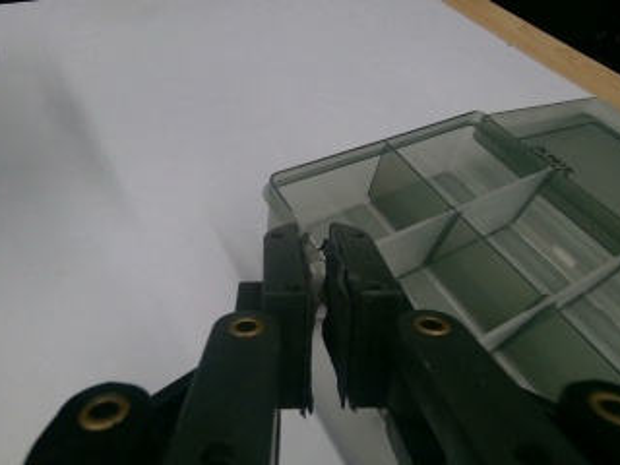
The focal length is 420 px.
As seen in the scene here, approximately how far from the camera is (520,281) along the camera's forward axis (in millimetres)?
165

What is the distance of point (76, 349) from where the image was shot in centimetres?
16.3

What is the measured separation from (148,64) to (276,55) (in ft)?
0.31

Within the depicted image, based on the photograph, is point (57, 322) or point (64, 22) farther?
point (64, 22)

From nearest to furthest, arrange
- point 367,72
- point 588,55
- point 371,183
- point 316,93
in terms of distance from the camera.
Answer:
point 371,183, point 316,93, point 367,72, point 588,55

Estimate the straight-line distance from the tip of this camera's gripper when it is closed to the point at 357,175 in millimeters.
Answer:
108

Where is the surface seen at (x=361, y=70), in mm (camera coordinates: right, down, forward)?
(38, -123, 323)

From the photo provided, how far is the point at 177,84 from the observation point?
0.926 ft

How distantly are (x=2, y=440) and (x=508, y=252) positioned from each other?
0.24m

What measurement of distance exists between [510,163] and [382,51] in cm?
17.1

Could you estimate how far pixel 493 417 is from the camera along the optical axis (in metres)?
0.05

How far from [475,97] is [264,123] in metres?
0.16

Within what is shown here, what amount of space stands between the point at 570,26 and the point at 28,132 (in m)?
1.45

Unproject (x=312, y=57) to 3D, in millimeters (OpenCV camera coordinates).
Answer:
(2, -136, 326)

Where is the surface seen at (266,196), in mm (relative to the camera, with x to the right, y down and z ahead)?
(-19, -15, 178)

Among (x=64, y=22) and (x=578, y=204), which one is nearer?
(x=578, y=204)

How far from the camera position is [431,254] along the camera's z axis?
0.657ft

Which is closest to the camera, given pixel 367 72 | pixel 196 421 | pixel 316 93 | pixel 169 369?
pixel 196 421

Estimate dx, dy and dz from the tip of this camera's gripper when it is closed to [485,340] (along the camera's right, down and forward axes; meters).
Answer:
(0.058, 0.027, 0.031)

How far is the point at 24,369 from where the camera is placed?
0.508ft

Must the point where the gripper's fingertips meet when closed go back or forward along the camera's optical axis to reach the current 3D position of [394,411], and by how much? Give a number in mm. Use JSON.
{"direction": "back", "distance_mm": 38}

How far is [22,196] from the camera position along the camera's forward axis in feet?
0.67

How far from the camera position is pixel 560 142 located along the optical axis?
0.28 metres

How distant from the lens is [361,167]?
0.682ft

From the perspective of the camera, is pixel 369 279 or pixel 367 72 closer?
pixel 369 279

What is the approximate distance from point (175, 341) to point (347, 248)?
0.11 metres

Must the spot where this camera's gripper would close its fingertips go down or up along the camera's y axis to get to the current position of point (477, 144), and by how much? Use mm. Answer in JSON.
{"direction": "up", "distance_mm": 57}
